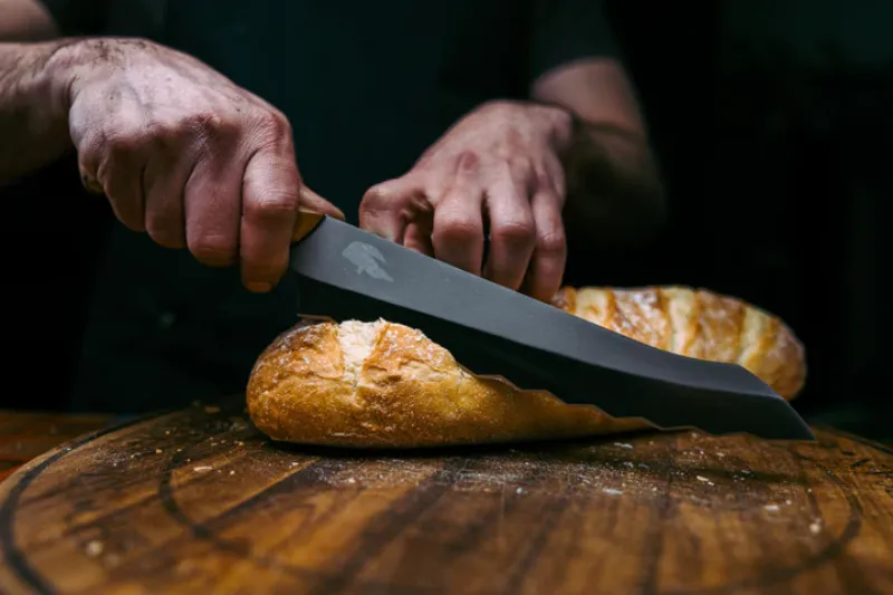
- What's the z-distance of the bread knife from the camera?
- 404 millimetres.
